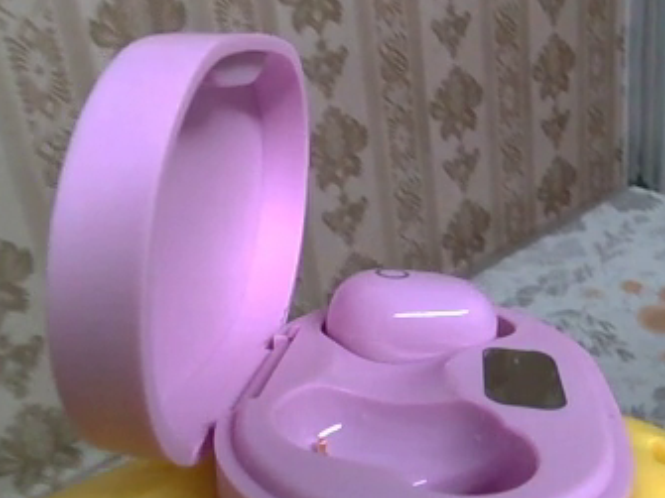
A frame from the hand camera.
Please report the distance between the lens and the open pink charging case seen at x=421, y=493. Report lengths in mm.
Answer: Approximately 61 mm.
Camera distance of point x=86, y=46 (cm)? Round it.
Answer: Approximately 51 cm.
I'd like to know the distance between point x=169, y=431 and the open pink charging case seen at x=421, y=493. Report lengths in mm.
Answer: Approximately 21 mm.
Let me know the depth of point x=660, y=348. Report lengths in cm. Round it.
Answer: Approximately 61 cm.
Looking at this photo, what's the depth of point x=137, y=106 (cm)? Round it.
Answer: Approximately 6 cm.
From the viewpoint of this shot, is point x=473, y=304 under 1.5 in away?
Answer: No.
